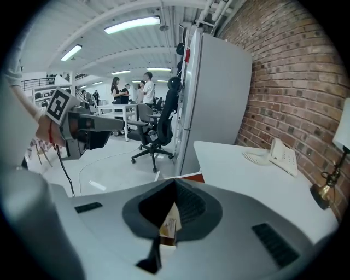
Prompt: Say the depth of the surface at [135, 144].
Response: 159.2 centimeters.

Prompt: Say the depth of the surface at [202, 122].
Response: 64.5 centimeters.

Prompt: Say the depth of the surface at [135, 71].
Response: 328.9 centimeters.

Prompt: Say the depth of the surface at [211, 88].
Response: 53.3 centimeters.

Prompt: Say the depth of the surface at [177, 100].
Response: 102.0 centimeters.

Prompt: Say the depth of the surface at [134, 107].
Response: 177.2 centimeters.

